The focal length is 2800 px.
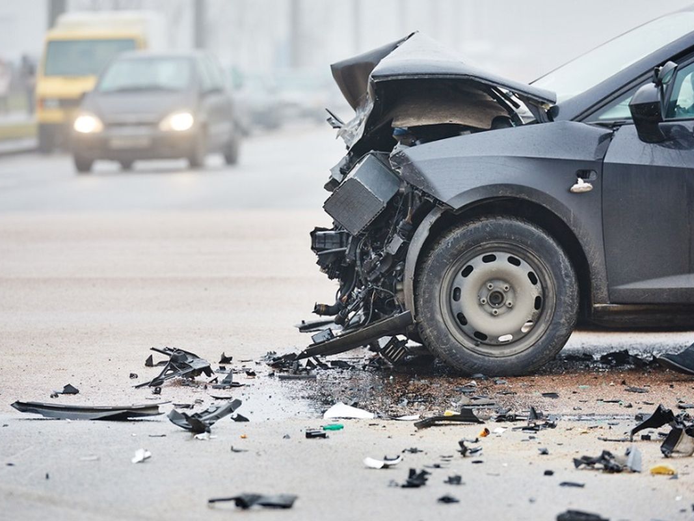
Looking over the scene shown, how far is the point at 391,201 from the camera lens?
14244mm

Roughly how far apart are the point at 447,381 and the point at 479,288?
49 cm

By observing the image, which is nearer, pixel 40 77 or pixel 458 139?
pixel 458 139

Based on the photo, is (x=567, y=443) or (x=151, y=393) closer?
(x=567, y=443)

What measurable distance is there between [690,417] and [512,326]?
6.01 feet

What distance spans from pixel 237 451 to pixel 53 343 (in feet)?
18.4

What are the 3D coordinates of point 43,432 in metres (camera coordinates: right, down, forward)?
(-1.27, 0.72, 11.69)

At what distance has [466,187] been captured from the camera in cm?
1364

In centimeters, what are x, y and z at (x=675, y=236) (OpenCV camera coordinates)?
(162, -12, 1378)

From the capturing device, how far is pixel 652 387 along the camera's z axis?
13661 millimetres

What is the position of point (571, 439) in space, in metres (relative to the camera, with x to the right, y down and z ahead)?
(0.91, 0.73, 11.39)

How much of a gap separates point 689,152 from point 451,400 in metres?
1.87

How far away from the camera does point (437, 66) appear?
13.9m

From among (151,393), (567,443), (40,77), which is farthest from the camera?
(40,77)

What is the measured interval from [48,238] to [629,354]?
45.3 feet

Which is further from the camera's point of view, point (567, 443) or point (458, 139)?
point (458, 139)

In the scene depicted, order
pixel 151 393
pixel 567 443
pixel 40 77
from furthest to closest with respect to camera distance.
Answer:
pixel 40 77, pixel 151 393, pixel 567 443

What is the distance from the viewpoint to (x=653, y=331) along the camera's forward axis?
14.4 meters

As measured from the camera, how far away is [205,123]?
48.9m

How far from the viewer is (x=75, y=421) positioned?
12.1 m

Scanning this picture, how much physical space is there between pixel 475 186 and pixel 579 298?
3.04 feet

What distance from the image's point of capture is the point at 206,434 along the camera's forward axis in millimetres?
11541

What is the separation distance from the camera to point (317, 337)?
47.5 feet
